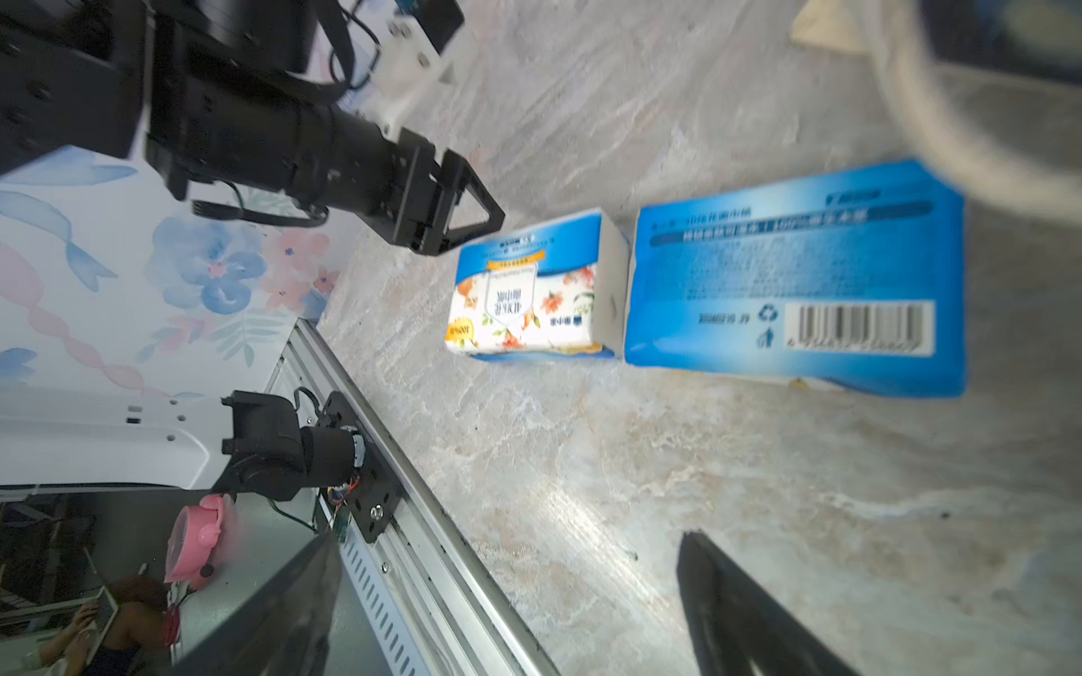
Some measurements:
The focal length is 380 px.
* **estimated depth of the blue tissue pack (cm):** 16.9
